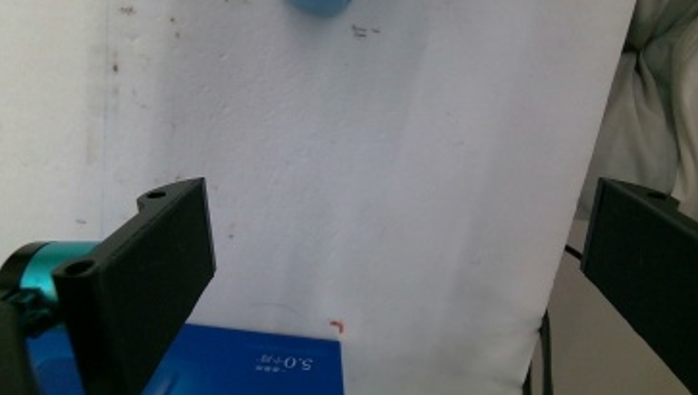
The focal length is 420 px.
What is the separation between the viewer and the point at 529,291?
288 millimetres

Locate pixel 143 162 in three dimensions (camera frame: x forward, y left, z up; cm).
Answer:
(24.7, 12.0, 2.0)

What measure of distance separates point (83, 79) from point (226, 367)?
7.07 inches

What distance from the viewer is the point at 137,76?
235 mm

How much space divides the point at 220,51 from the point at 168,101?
41 mm

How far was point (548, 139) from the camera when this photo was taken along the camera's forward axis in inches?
10.30

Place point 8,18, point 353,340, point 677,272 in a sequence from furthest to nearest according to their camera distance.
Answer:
1. point 353,340
2. point 8,18
3. point 677,272

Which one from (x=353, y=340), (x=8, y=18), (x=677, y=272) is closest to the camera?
(x=677, y=272)

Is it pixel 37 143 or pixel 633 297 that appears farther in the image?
pixel 37 143

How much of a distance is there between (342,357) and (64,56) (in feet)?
0.81

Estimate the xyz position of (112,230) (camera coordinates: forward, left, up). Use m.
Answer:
(0.256, 0.142, -0.020)

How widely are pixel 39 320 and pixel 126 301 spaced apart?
13 mm

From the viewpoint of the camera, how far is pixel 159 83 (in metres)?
0.24

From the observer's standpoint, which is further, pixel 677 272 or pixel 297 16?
pixel 297 16

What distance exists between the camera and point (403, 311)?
28.5 centimetres

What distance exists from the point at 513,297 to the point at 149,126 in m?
0.26

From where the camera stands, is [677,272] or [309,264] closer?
[677,272]

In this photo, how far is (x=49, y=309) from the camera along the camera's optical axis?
2.71 inches

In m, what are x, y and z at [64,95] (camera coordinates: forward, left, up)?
(0.234, 0.158, 0.057)

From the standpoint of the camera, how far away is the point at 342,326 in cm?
28.4

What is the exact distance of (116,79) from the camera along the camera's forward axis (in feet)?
0.77

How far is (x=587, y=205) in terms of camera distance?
41.1 cm

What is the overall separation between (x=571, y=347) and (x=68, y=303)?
1.24 meters
